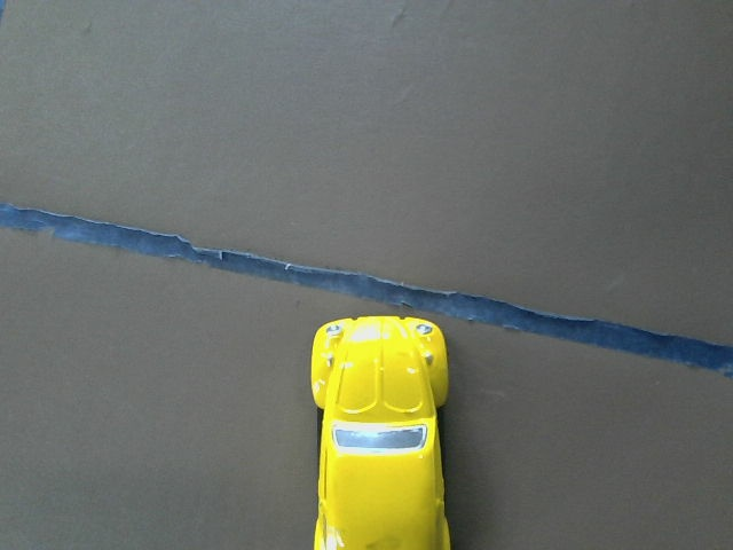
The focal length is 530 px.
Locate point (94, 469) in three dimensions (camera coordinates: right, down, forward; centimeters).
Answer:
(-10.4, 7.4, 20.3)

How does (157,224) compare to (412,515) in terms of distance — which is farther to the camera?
(157,224)

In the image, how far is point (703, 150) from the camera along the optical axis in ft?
0.67

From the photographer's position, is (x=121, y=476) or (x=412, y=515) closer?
(x=412, y=515)

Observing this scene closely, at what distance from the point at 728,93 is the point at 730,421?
0.13m

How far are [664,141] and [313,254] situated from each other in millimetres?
143

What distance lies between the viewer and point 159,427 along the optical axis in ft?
0.67

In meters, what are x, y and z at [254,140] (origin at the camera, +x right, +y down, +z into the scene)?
(-0.044, -0.054, 0.210)

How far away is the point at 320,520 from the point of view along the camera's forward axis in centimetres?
17.6

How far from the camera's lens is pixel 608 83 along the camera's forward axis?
0.679 ft

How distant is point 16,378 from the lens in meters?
0.21

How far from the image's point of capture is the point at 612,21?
20.9 centimetres

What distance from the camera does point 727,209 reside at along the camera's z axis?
0.664ft

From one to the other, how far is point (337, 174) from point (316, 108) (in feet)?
0.09

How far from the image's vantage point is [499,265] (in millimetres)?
203

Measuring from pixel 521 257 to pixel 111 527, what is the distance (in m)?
0.19

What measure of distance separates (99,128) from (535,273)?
7.11 inches

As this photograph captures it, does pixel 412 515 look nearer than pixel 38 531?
Yes

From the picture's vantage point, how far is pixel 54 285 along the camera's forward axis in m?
0.21

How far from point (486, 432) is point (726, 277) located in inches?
4.27

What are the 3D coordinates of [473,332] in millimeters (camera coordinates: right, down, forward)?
(41, 21, 202)
